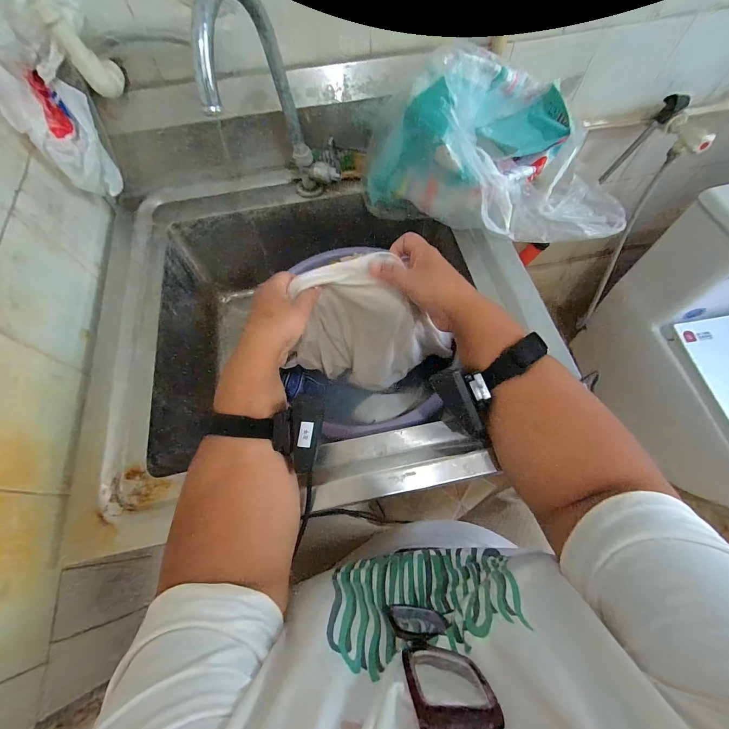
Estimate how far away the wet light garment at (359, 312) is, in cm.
43.8
